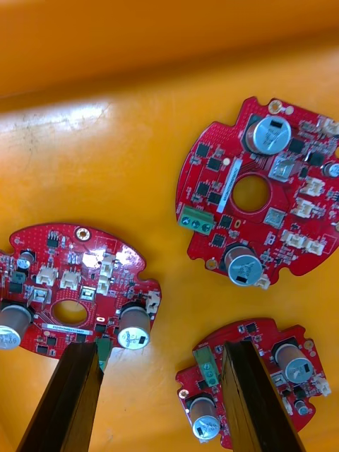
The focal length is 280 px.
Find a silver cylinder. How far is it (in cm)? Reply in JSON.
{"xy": [13, 322], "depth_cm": 13.5}
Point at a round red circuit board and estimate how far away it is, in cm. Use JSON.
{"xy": [299, 222], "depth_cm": 14.1}
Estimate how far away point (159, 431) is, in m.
0.188
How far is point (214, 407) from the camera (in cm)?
17.0
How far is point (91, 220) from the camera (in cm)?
14.4
